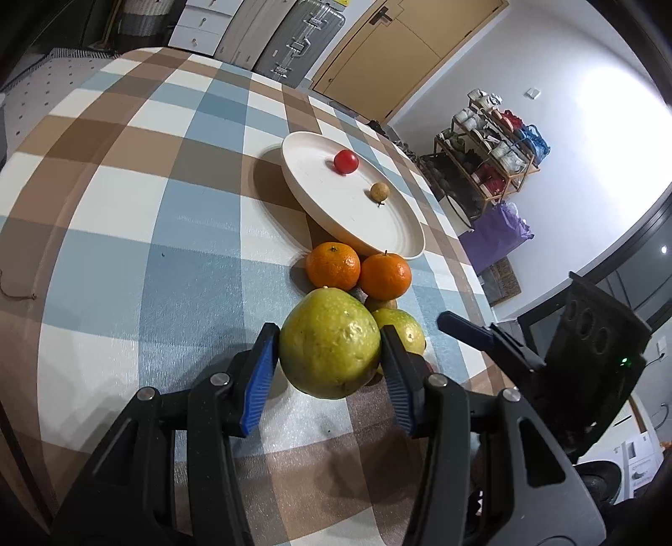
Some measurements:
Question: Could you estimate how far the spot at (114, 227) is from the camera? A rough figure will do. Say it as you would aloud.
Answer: Fourteen centimetres

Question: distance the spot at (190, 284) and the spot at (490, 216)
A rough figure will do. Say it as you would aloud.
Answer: One hundred seventy-five centimetres

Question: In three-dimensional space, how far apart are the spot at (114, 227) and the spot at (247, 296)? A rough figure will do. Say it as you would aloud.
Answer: Twelve centimetres

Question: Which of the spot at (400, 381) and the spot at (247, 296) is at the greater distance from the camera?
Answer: The spot at (247, 296)

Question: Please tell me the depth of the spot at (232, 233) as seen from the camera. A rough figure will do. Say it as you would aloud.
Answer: Twenty-one centimetres

